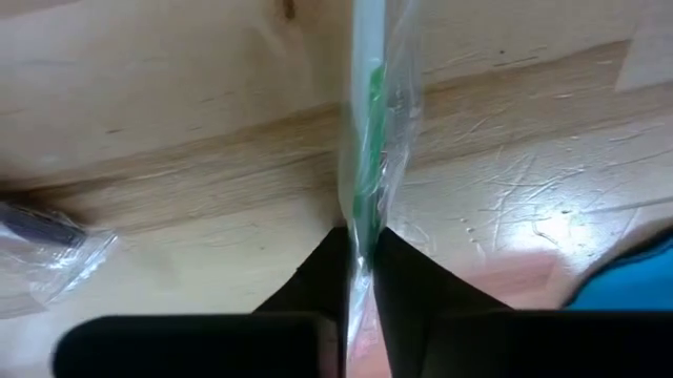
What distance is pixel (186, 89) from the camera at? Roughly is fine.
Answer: 7 cm
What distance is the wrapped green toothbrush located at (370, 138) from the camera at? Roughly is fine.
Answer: 9 cm
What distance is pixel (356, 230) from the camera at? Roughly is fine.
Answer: 10 cm
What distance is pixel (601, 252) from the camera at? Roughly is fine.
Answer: 12 cm
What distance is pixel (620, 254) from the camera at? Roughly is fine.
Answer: 13 cm
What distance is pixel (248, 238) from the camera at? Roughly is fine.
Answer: 10 cm
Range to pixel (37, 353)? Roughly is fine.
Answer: 13 cm
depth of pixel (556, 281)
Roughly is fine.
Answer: 13 cm
